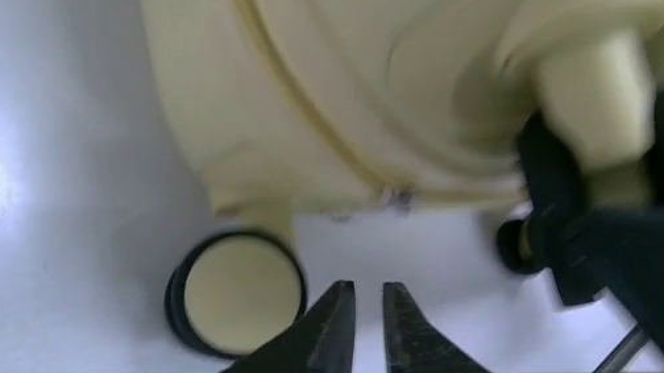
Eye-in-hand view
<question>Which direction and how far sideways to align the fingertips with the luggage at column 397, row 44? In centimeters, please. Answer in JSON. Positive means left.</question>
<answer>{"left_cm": -0.9}</answer>
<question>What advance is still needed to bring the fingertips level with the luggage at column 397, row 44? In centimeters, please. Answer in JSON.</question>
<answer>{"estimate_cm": 5.3}</answer>
